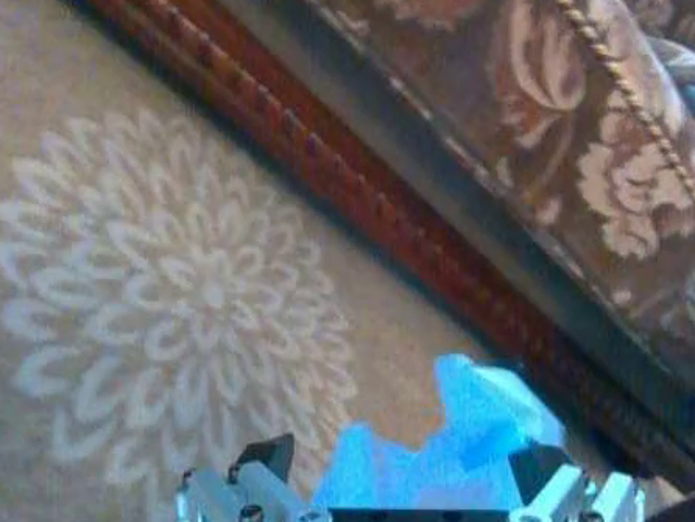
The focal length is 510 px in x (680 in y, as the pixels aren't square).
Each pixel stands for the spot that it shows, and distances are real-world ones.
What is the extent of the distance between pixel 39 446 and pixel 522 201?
1.811 ft

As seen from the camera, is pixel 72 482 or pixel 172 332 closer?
pixel 72 482

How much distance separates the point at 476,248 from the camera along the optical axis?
805mm

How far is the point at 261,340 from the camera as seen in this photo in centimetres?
65.4

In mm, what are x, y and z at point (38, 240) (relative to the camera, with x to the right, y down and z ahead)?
(-306, -15, 522)

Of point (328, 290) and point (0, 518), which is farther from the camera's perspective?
point (328, 290)

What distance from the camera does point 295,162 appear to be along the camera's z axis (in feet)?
2.365

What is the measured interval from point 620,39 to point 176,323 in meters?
0.573

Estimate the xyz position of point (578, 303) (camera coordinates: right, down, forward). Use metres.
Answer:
(0.406, 0.055, 0.866)

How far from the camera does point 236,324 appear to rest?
638mm

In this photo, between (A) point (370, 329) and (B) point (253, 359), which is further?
(A) point (370, 329)

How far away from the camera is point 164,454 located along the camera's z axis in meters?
0.508

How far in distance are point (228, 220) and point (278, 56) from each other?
177mm

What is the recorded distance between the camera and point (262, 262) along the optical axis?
717mm

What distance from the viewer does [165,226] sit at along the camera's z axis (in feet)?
2.080

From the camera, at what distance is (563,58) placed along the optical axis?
1.851 ft

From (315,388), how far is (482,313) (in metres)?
0.338

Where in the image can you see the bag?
[474, 426]
